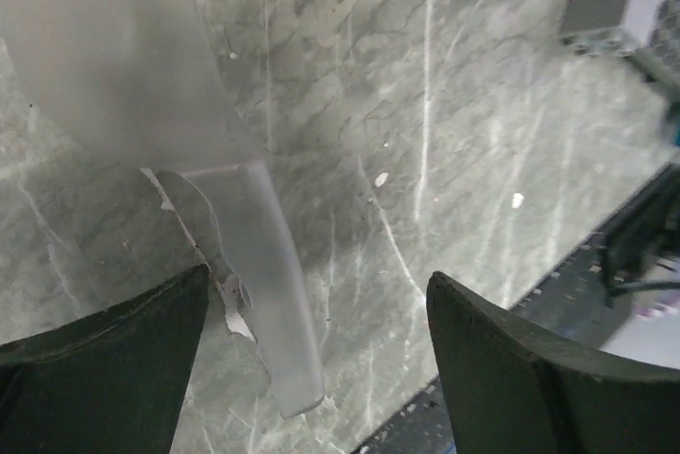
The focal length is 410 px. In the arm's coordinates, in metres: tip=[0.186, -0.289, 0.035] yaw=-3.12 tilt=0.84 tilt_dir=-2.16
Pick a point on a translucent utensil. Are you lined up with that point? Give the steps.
Translucent utensil: pixel (112, 59)
Spot straight below the gripper: (285, 258)
Gap right in the picture: about -0.057 m
Gap up in the picture: about 0.072 m
Picture right, in the arm's axes = (cos(yaw), sin(yaw)) = (cos(-3.12), sin(-3.12)) = (-1.000, -0.022)
Picture up, in the arm's axes = (-sin(yaw), cos(yaw)) = (0.022, -1.000)
Move = gap right * picture right + gap up * picture up = -0.057 * (-1.000, -0.022) + 0.072 * (0.022, -1.000) = (0.059, -0.071) m
Target = tip + move = (0.186, -0.289) + (0.059, -0.071) = (0.245, -0.360) m
Distance to move = sqrt(0.059^2 + (-0.071)^2) = 0.092 m
Lined up (within 0.02 m)? 0.092 >= 0.02, so no
